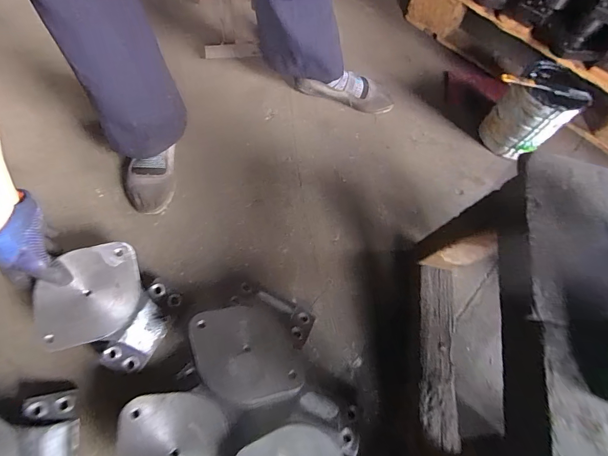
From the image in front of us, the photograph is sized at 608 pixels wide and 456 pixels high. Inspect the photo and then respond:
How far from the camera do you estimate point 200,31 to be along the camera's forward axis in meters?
0.786

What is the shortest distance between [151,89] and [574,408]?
0.613 meters

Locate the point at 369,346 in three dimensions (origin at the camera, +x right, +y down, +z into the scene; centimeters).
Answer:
(10.9, 20.1, 58.8)

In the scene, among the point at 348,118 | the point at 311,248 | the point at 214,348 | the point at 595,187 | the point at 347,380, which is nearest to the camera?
the point at 595,187

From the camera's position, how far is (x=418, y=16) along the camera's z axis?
903mm

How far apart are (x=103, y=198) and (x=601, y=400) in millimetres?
724

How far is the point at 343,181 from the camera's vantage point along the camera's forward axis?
70.7cm

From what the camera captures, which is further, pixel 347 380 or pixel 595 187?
pixel 347 380

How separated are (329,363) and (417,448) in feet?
0.552

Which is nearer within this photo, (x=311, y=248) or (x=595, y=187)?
(x=595, y=187)

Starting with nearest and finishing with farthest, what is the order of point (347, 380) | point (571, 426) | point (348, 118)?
point (571, 426)
point (347, 380)
point (348, 118)

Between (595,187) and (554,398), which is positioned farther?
(595,187)

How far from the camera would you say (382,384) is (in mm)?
563

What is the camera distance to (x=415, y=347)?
58.5cm

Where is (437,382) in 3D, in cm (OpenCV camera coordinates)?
(19.1, 22.1, 50.6)

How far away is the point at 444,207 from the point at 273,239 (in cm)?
35.5

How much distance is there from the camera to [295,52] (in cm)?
65.3

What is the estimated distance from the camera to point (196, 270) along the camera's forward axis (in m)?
0.590

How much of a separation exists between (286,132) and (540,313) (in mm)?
568

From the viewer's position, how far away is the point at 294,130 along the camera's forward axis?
29.14 inches

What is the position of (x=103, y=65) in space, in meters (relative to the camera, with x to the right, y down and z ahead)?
(-0.265, -0.214, 0.426)

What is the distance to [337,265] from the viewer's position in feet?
2.093

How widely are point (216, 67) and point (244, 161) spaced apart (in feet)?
0.847
